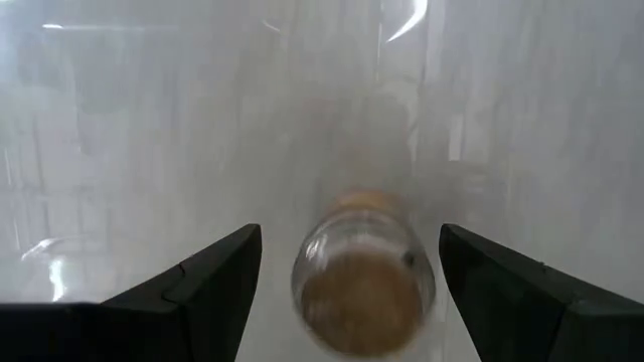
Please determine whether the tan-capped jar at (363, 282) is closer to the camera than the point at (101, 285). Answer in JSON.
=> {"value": true}
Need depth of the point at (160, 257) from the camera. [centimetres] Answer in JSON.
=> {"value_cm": 15.4}
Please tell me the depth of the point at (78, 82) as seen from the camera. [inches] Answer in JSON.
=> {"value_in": 5.7}
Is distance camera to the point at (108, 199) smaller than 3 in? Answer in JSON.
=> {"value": false}
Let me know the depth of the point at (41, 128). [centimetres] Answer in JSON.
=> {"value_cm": 15.1}
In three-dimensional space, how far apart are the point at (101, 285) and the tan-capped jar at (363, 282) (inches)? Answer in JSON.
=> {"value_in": 5.7}
